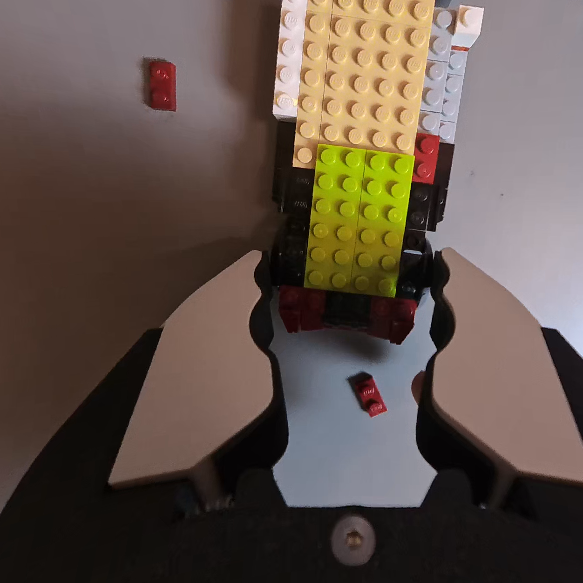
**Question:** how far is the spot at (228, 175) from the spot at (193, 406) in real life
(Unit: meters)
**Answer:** 0.100

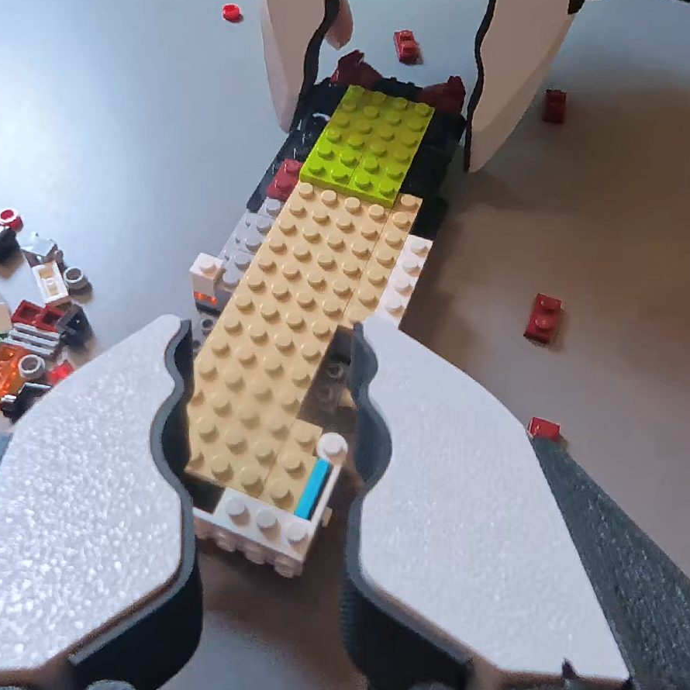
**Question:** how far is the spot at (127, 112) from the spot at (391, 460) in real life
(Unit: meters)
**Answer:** 0.216

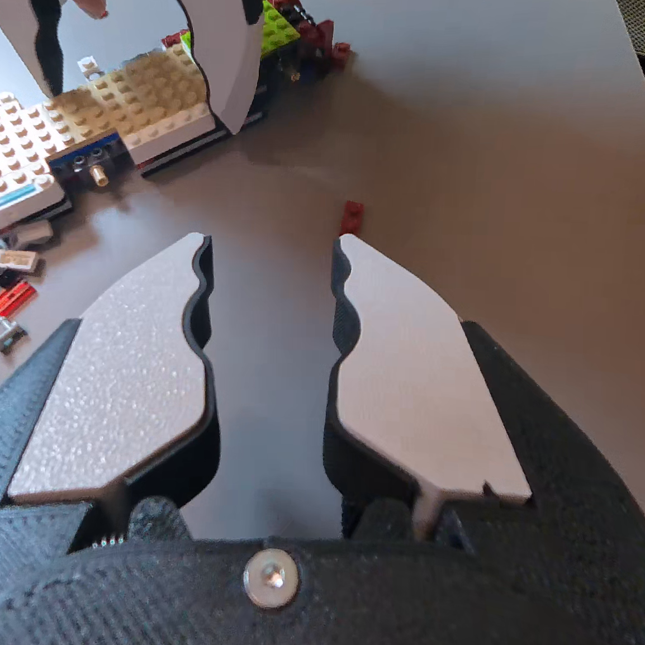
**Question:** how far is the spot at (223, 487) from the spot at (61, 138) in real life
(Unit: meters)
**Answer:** 0.154

